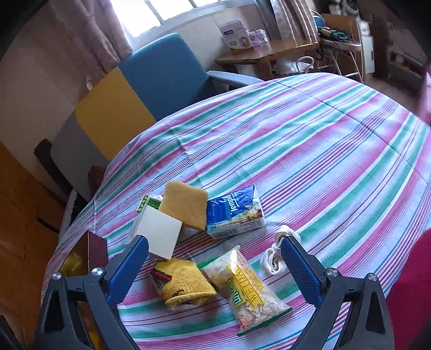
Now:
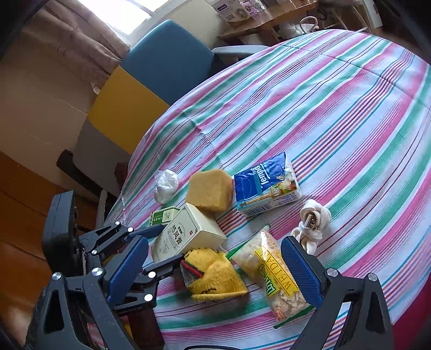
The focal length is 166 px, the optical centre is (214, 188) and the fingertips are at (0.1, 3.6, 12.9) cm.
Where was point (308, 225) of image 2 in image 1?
[280, 246]
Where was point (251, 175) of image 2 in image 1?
[222, 202]
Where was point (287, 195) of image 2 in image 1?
[253, 222]
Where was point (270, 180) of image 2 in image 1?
[239, 208]
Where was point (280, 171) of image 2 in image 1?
[248, 201]
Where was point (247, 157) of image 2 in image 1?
[227, 183]
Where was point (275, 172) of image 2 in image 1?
[244, 201]
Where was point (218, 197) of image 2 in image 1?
[199, 213]
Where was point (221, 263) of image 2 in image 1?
[188, 267]
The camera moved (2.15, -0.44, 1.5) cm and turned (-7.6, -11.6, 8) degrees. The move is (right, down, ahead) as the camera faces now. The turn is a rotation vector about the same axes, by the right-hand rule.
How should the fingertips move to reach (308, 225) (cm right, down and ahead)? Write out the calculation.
Match in image 1: (280, 246)
Lens distortion: too large to triangulate
Depth ≈ 12.2 cm
Right of the camera ≈ 8.0 cm
Down from the camera ≈ 3.1 cm
From the fingertips = (right, down, depth) − fingertips = (8.0, 3.1, 12.2) − (0.1, 3.6, 12.9) = (7.9, -0.5, -0.7) cm
Between the fingers? no
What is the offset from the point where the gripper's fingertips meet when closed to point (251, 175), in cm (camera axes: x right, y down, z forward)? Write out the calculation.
Match in image 1: (222, 202)
Lens distortion: small
With the camera's turn undone = (222, 202) rotated by (7.6, 11.6, -8) degrees = (257, 176)
Shift in x = 257 − 251 = 6 px, too small to triangulate
Depth ≈ 19.1 cm
Right of the camera = (x − centre x) × depth ÷ focal length = (251 − 214) × 19.1 ÷ 166 = 4.3 cm
Down from the camera = (y − centre y) × depth ÷ focal length = (175 − 188) × 19.1 ÷ 166 = -1.5 cm
From the fingertips = (right, down, depth) − fingertips = (4.3, -1.5, 19.1) − (0.1, 3.6, 12.9) = (4.2, -5.1, 6.2) cm
Between the fingers? no
